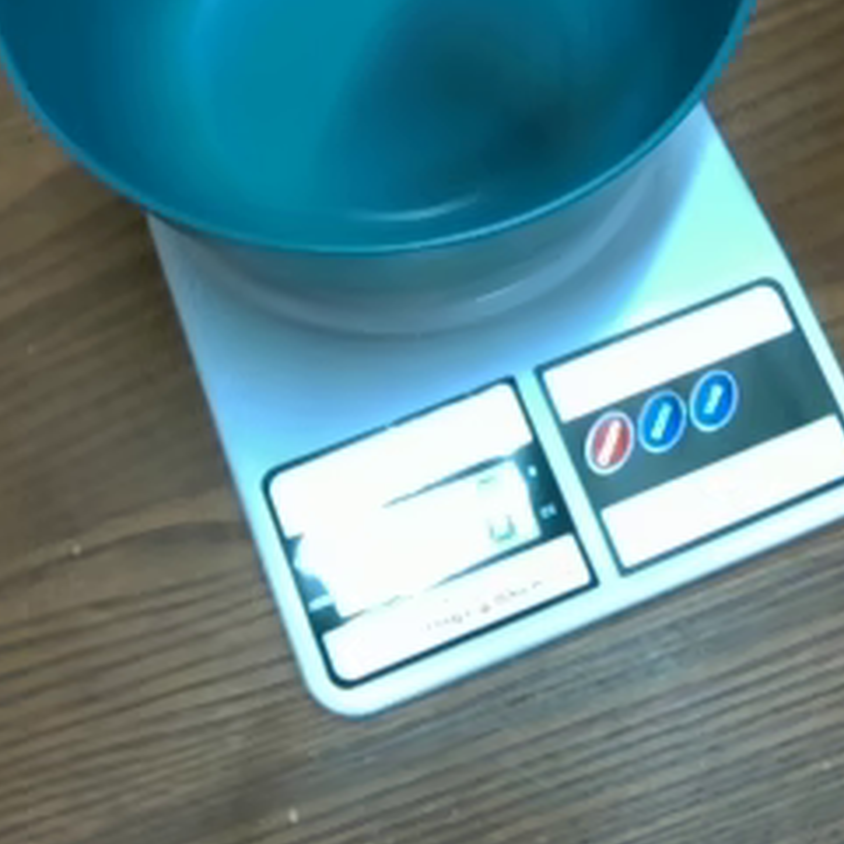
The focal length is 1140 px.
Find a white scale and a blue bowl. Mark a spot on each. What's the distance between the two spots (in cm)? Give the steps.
White scale: pixel (513, 467), depth ≈ 28.2 cm
Blue bowl: pixel (355, 47), depth ≈ 30.0 cm
Gap across the image ≈ 11.6 cm
Depth gap = 30.0 - 28.2 = 1.8 cm
Total distance = √(gap across the image² + depth gap²) = √(11.6² + 1.8²) = 11.7 cm
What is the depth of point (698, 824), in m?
0.27
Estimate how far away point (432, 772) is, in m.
0.28
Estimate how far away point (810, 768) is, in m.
0.27
